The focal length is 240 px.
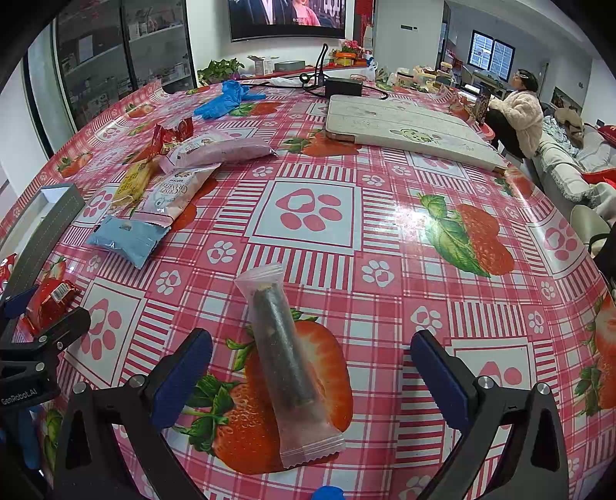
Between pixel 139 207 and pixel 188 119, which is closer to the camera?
pixel 139 207

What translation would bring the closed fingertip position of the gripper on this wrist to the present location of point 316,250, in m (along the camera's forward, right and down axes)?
(0.014, 0.002, -0.044)

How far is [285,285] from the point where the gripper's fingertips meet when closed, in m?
0.03

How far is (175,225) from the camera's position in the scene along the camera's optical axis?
0.514 ft

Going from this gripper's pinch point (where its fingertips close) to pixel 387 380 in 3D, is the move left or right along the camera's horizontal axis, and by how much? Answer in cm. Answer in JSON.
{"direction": "right", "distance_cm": 3.5}

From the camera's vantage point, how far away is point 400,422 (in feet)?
0.28

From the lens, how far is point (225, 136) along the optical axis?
0.716ft

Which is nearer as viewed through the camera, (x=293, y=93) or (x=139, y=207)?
(x=139, y=207)

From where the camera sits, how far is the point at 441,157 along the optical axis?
225 mm

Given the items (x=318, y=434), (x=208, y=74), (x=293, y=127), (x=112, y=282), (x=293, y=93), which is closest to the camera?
(x=318, y=434)

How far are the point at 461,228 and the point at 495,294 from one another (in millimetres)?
58

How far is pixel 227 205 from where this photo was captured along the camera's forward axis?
6.60 inches

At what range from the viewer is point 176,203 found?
0.15 m

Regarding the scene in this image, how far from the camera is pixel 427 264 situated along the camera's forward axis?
137 mm

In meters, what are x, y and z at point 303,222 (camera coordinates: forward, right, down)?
(0.156, -0.005, -0.027)

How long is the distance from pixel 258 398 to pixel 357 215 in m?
0.13

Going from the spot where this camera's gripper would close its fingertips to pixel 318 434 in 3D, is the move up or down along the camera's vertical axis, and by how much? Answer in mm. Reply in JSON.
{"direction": "down", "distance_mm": 29}

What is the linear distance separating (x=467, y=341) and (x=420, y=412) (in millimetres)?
49

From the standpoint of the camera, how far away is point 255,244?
0.15 meters

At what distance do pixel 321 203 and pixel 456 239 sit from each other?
0.340 ft

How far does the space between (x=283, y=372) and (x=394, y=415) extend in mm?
56

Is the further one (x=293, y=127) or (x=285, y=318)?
(x=293, y=127)

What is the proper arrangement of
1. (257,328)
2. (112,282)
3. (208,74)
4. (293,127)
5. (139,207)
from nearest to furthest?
1. (257,328)
2. (112,282)
3. (139,207)
4. (293,127)
5. (208,74)

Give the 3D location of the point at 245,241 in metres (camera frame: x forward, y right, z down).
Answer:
(0.147, -0.042, -0.013)

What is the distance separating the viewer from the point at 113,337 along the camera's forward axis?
10.5cm

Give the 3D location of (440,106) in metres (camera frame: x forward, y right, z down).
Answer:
(0.368, 0.276, -0.334)

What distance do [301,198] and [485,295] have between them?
0.480ft
